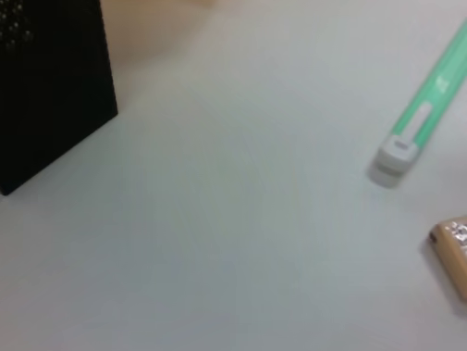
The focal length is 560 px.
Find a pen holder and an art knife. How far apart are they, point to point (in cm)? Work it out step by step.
Pen holder: pixel (13, 68), depth ≈ 21.3 cm
Art knife: pixel (426, 109), depth ≈ 26.3 cm
Offset across the image ≈ 17.9 cm
Depth offset = 26.3 − 21.3 = 5.0 cm
Total distance = √(offset across the image² + depth offset²) = √(17.9² + 5.0²) = 18.6 cm
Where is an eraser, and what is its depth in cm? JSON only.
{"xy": [454, 245], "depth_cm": 22.7}
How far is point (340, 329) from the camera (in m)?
0.22
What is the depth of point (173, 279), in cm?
23.6
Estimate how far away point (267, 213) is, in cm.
25.1
